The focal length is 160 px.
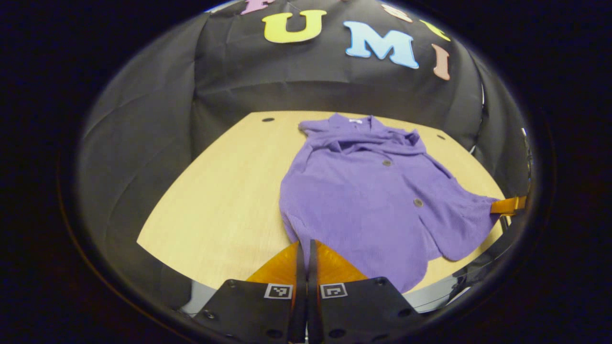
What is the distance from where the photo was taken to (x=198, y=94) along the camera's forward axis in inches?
28.31

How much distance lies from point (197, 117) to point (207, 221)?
1.019m

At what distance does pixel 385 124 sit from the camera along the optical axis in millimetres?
644

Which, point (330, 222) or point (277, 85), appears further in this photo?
point (277, 85)

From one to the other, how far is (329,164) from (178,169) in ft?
2.907

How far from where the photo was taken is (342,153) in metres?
0.389

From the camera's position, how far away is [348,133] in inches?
17.40

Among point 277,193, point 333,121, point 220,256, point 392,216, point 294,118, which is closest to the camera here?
point 220,256

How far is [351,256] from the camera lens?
183 millimetres

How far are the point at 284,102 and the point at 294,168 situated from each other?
62.6cm

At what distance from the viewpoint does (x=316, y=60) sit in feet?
1.849

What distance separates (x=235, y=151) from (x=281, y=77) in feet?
1.824

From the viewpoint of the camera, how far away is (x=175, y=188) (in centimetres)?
30.4

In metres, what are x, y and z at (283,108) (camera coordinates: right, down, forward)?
(-0.125, -0.432, 0.786)

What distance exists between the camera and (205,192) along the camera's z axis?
0.296m

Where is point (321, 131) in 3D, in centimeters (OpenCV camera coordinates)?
(5.3, -16.8, 48.7)

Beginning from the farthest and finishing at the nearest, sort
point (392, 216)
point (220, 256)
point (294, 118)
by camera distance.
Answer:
point (294, 118), point (392, 216), point (220, 256)

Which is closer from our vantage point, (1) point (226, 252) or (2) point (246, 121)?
(1) point (226, 252)

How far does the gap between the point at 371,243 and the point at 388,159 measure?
10.98 inches

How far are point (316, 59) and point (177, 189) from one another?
85.5 centimetres

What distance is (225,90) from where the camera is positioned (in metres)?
0.718

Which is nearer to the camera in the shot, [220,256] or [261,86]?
[220,256]

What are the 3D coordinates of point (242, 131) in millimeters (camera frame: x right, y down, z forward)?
(-272, -216, 589)
